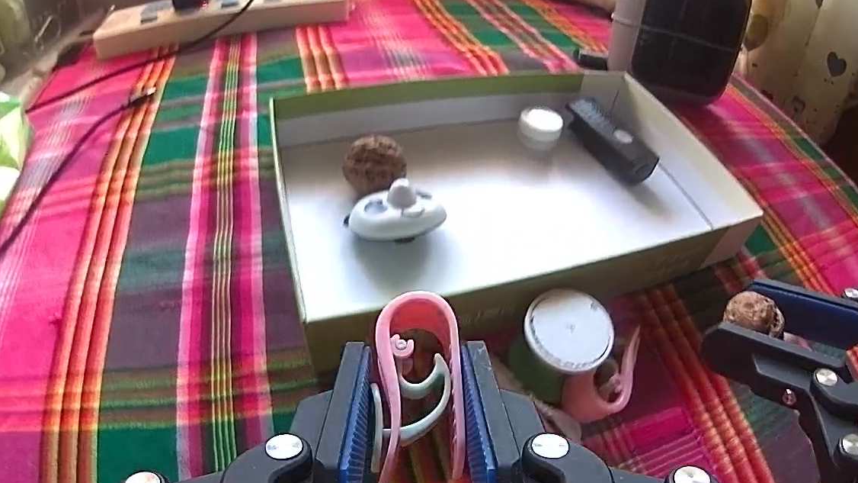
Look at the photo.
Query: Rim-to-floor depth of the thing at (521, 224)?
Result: 3.5 cm
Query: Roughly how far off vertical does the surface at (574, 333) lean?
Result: 89 deg
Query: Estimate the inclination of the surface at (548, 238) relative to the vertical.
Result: 89 deg
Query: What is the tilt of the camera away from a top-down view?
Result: 42 deg
